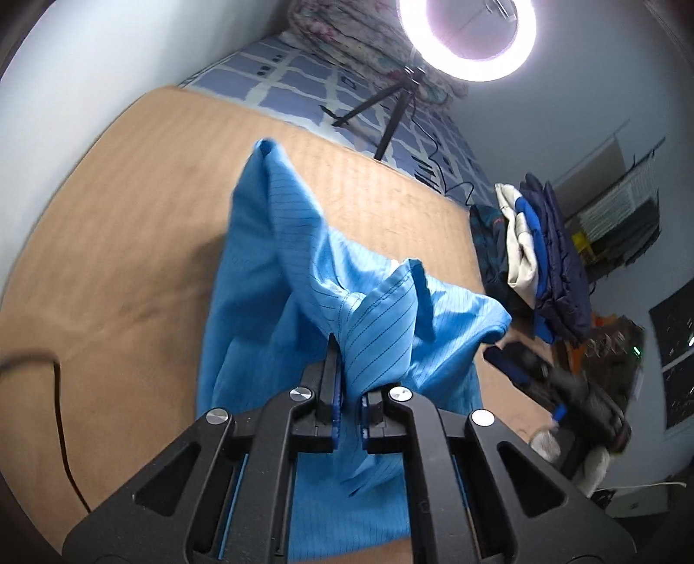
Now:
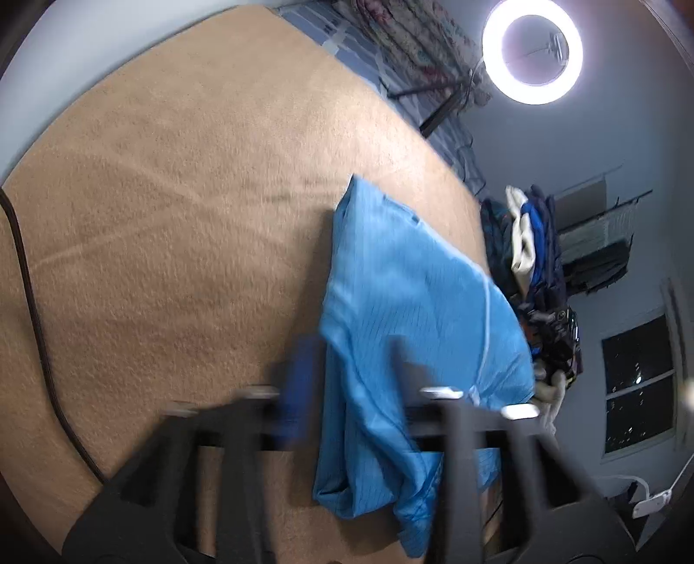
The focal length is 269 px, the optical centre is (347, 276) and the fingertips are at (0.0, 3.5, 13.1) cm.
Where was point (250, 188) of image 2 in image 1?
[123, 314]
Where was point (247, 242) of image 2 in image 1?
[117, 368]
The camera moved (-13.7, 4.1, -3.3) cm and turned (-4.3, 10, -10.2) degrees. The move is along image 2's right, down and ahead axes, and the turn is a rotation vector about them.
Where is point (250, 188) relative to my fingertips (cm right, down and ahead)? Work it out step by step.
Same point in image 1: (123, 314)
Lens distortion: too large to triangulate
Depth ≈ 15.6 cm
Right of the camera ≈ -6.2 cm
Down from the camera ≈ -5.5 cm
From the fingertips = (right, down, depth) - fingertips = (-6.2, -5.5, 15.6) - (0.0, 3.5, 13.1) = (-6.2, -9.0, 2.5) cm
Between the fingers? no
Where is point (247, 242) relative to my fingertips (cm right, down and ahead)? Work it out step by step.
Same point in image 1: (117, 368)
Lens distortion: too large to triangulate
Depth ≈ 14.3 cm
Right of the camera ≈ -5.6 cm
Down from the camera ≈ -1.9 cm
From the fingertips = (right, down, depth) - fingertips = (-5.6, -1.9, 14.3) - (0.0, 3.5, 13.1) = (-5.6, -5.4, 1.2) cm
Between the fingers? no
